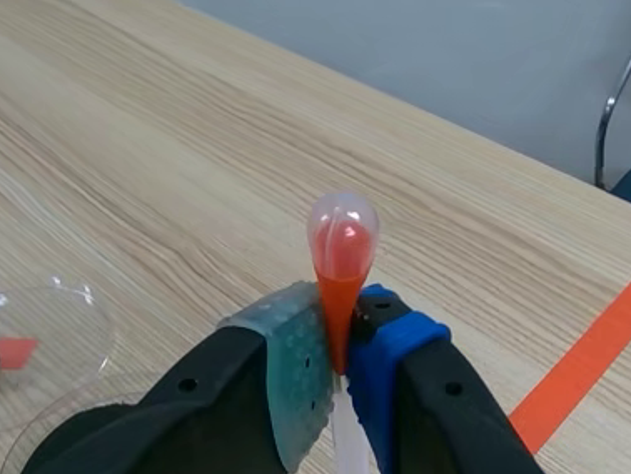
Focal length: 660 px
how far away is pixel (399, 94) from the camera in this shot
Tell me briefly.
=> It's roughly 103.2 cm from the lens.
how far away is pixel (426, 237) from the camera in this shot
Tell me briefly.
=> It's roughly 37.4 cm from the lens.
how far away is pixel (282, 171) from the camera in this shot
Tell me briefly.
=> It's roughly 43.5 cm from the lens.
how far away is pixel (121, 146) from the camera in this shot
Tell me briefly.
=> It's roughly 46.9 cm from the lens.
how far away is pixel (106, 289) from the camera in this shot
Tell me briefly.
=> It's roughly 36.0 cm from the lens.
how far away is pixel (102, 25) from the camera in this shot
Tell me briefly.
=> It's roughly 62.3 cm from the lens.
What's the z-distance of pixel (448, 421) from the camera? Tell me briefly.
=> 7.5 cm.
